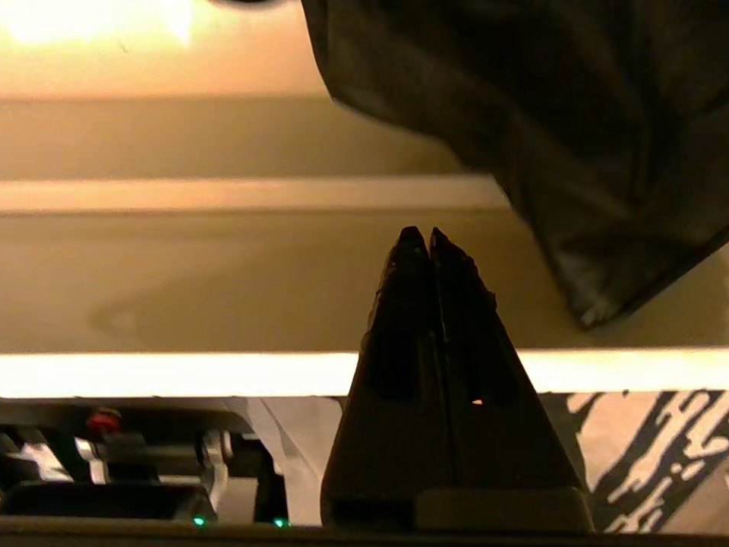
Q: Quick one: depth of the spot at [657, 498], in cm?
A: 109.6
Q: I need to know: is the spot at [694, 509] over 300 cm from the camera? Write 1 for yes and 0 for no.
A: 0
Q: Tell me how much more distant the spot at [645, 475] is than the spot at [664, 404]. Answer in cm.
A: 14.6
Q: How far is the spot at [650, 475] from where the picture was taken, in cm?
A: 104.5
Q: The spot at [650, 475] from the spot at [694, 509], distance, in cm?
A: 21.0
